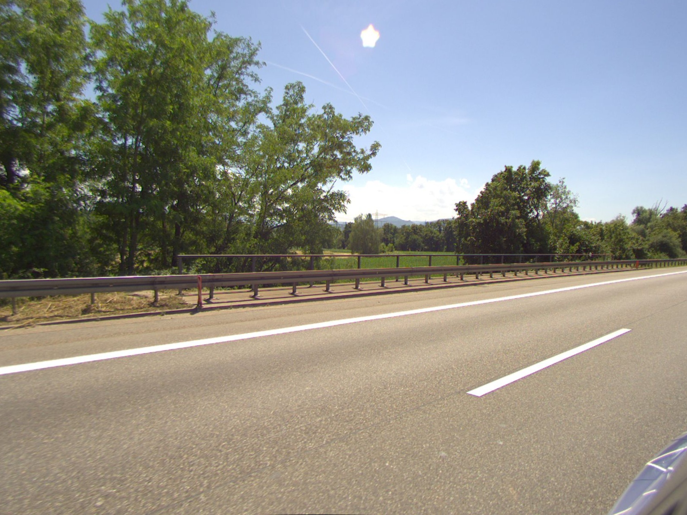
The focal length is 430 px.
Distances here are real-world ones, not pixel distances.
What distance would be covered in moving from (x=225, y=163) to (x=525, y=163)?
3453 cm

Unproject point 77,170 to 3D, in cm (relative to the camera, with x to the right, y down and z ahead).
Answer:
(-972, -306, 1498)

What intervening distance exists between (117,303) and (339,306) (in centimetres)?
506

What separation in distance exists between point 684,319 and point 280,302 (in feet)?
30.0

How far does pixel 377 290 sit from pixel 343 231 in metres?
5.90

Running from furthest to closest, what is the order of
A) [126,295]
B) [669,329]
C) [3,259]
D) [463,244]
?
1. [463,244]
2. [3,259]
3. [126,295]
4. [669,329]

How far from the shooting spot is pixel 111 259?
58.9 feet

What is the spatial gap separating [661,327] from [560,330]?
2.19 metres

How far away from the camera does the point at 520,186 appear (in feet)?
146

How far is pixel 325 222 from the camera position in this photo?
21.3m

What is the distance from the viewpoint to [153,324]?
25.1ft

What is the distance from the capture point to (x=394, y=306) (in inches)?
428

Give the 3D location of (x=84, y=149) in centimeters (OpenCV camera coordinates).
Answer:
(-1074, -434, 1706)

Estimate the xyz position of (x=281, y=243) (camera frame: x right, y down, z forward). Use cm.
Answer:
(-300, -65, 2034)

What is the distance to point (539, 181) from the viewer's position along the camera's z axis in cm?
4370

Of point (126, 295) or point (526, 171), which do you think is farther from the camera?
point (526, 171)

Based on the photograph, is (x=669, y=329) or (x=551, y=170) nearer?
(x=669, y=329)

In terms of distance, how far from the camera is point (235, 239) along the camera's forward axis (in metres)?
18.4

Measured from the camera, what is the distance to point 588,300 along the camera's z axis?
13094mm

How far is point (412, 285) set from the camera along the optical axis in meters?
15.5

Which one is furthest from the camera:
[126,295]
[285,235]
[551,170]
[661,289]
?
[551,170]

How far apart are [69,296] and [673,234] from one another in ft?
261
